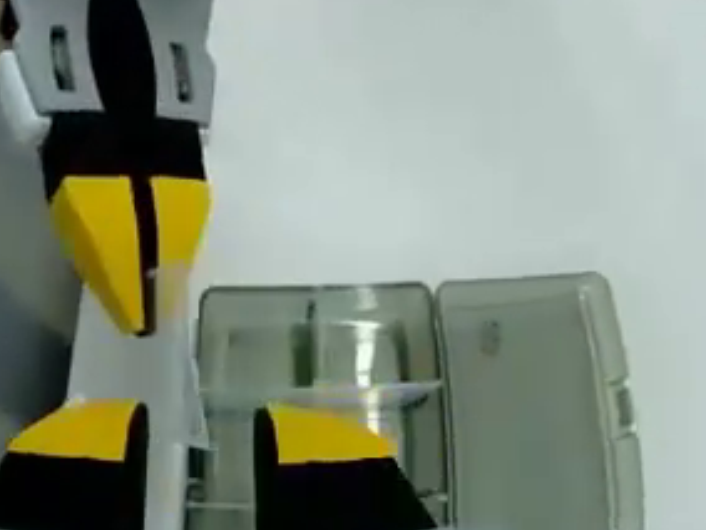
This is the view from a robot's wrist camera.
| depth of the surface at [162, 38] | 16.7 cm |
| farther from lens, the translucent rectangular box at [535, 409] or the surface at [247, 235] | the surface at [247, 235] |
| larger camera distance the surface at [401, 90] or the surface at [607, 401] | the surface at [401, 90] |
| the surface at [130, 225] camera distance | 14.3 cm |
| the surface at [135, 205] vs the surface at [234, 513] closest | the surface at [135, 205] |
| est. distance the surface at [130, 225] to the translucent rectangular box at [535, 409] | 22.8 cm |
